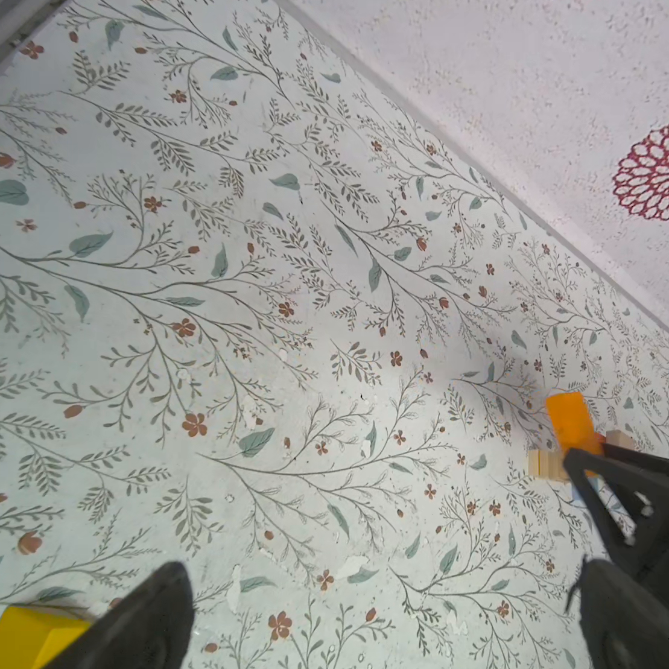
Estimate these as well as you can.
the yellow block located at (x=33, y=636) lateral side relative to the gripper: left
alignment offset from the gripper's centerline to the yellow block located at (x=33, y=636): left: 20.6 centimeters, down: 15.7 centimeters
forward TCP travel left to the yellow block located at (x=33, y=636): 8.3 centimeters
